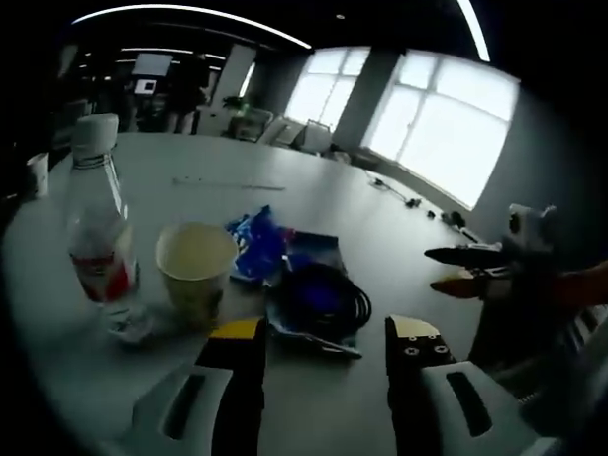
- point column 312, row 94 observed depth: 3.44m
- distance from camera to point column 258, row 145: 1.02m
- depth to point column 431, row 193: 1.99m
- estimated depth of point column 172, row 354: 0.13m
- point column 354, row 68 camera depth: 2.71m
